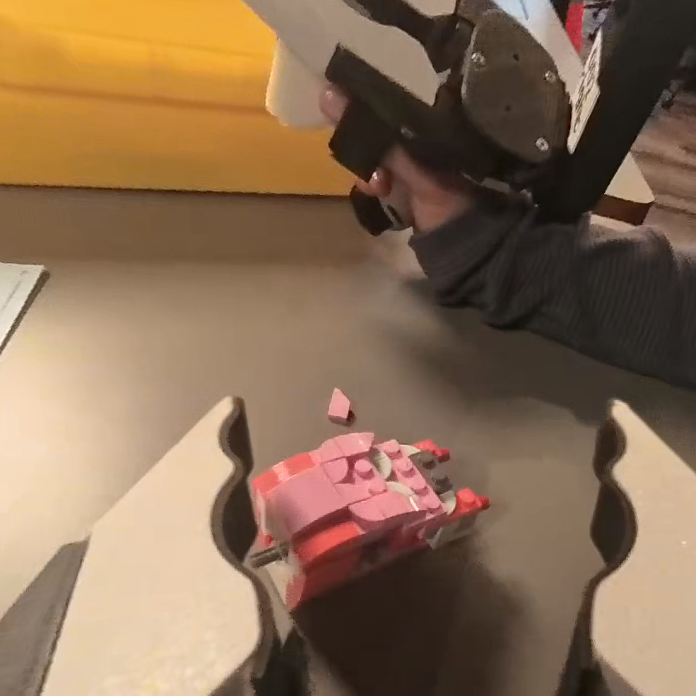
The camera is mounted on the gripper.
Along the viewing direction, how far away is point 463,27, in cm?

27.2

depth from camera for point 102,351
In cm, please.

25.7

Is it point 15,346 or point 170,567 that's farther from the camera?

point 15,346

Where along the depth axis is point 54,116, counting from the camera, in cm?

33.5

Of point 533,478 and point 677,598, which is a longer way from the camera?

point 533,478

